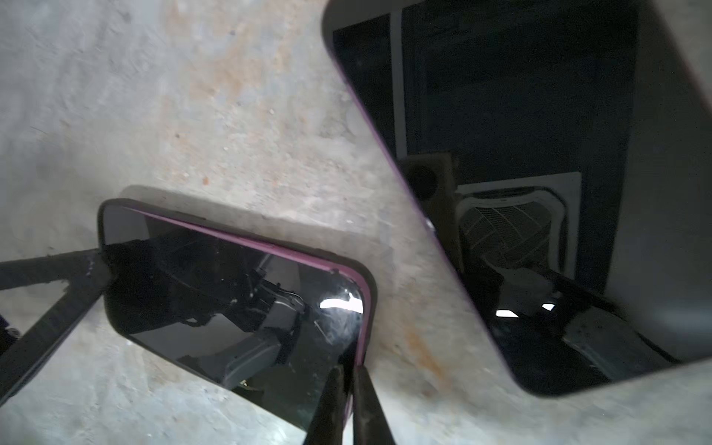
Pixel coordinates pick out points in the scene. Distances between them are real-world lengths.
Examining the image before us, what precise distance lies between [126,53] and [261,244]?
11.4 centimetres

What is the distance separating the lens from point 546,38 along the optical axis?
68 millimetres

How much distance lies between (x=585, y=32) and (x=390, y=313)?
9.8cm

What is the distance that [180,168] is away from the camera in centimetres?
12.4

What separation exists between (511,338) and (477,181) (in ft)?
0.166

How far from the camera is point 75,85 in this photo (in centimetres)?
13.6

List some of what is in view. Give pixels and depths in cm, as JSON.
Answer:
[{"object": "black phone case", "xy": [101, 231], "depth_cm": 13.3}]

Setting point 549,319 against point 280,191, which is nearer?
point 549,319

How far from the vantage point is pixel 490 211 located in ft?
0.259

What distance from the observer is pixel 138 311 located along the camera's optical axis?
5.33 inches

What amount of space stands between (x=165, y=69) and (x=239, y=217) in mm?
73

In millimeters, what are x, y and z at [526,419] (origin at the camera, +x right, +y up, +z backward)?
(70, -63, -94)

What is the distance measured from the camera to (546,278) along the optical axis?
0.078 meters

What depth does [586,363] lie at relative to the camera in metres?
0.079

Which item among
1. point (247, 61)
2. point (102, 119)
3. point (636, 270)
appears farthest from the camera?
point (102, 119)

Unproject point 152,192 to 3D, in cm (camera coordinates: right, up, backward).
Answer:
(-10.1, 2.4, -13.3)

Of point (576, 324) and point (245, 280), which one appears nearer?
point (576, 324)

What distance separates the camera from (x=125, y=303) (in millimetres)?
137
